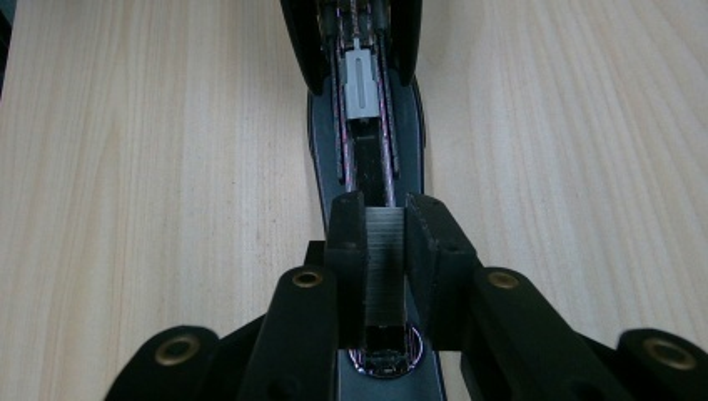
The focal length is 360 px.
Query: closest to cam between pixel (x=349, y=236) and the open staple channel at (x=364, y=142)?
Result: pixel (x=349, y=236)
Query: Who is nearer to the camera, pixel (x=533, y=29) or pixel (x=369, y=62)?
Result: pixel (x=369, y=62)
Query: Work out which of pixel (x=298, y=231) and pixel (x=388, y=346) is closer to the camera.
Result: pixel (x=388, y=346)
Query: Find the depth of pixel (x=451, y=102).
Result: 17.8 cm
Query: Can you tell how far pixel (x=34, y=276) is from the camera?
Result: 17.4 cm
